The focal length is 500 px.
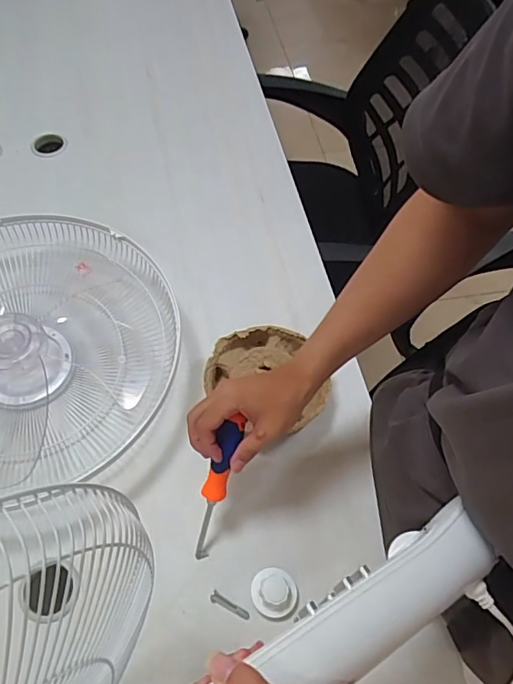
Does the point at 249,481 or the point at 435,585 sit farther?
the point at 249,481

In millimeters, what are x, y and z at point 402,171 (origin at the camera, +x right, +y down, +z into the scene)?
(262, -308, 967)

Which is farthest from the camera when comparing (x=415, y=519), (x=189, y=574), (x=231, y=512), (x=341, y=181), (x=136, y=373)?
(x=341, y=181)

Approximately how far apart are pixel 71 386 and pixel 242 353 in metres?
0.244

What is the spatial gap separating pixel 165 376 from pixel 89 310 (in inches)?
7.12

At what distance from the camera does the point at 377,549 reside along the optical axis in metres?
0.578

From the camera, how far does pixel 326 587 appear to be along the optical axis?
0.555 meters

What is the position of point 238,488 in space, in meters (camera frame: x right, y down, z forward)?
(-0.025, 0.187, 0.625)

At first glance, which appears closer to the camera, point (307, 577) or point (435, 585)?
point (435, 585)

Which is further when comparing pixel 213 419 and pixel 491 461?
pixel 213 419

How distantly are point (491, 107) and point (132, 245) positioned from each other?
1.754 feet

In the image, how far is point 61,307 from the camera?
74.0cm

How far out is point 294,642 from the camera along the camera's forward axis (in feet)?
1.032

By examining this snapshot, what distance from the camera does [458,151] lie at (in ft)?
1.058

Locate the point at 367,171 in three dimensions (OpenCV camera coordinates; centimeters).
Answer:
(26.5, -41.3, 128.4)

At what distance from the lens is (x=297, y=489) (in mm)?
631

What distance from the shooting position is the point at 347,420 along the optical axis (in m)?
0.682

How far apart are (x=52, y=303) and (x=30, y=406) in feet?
0.564

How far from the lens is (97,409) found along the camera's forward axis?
0.659m

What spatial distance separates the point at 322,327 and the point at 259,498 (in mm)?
239

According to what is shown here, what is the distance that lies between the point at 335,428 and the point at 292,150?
144.4cm

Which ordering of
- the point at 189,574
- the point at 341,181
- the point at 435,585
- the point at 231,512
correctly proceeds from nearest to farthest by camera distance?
the point at 435,585 → the point at 189,574 → the point at 231,512 → the point at 341,181

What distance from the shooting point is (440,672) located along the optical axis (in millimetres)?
514
